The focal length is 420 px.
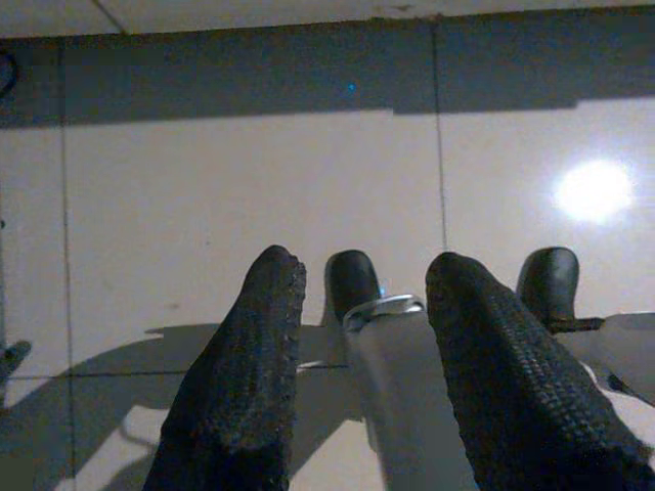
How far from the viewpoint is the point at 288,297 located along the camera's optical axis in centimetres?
8.2

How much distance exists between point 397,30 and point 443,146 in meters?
0.185

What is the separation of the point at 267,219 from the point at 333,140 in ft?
0.491

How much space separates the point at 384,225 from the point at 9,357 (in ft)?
1.924

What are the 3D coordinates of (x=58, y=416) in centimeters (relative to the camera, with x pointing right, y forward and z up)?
(-41.2, 61.5, -25.7)

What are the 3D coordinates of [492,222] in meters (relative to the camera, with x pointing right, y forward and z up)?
(0.236, 0.607, 0.034)

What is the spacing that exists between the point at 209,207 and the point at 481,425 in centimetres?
58.5

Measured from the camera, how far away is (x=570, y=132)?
23.14 inches

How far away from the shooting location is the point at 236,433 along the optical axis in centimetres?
5.7

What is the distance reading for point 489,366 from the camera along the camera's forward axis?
0.068 m

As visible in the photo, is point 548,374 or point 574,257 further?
point 574,257

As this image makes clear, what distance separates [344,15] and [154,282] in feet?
1.522

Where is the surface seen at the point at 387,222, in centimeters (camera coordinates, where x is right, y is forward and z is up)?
(8.0, 60.6, 3.4)

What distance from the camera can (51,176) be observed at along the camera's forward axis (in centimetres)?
61.0

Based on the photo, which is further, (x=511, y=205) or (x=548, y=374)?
(x=511, y=205)

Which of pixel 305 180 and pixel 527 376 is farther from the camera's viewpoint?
pixel 305 180

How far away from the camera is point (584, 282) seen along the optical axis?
1.984 feet

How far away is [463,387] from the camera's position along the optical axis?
0.253 feet

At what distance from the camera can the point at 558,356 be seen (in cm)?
6.5

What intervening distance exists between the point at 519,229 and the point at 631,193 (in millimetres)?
169

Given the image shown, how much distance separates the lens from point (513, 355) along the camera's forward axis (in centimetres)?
6.5
